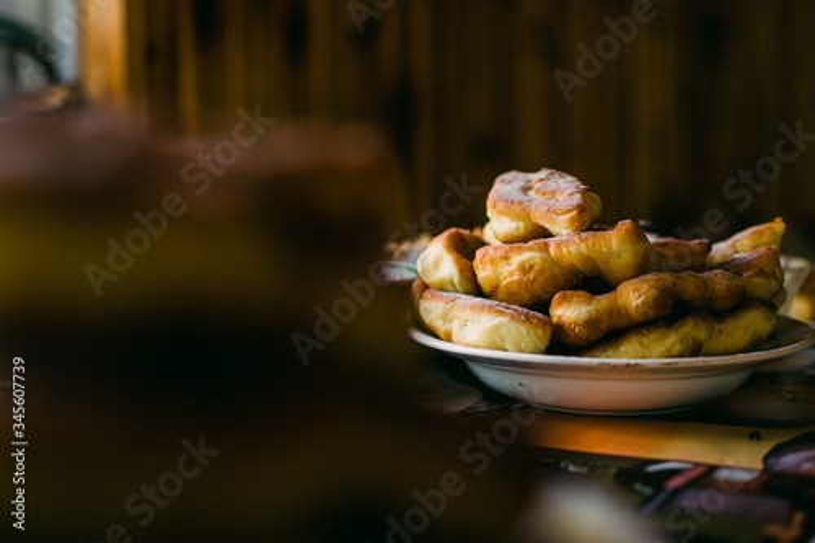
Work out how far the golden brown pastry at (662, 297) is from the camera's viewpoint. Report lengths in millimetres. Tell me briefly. Depth: 601mm.
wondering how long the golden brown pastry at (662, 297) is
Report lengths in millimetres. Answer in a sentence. It's 124mm long.
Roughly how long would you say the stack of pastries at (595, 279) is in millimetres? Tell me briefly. Probably 202mm.
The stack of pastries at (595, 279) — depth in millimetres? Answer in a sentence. It's roughly 640mm from the lens.
